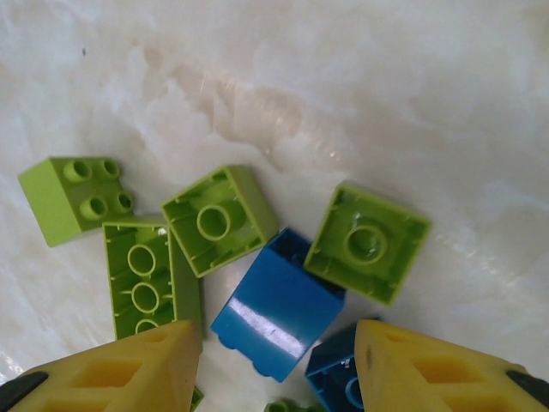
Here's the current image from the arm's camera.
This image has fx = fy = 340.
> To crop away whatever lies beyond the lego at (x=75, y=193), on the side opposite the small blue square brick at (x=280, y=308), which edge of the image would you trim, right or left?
left
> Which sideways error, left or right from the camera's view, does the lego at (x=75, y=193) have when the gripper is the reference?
left
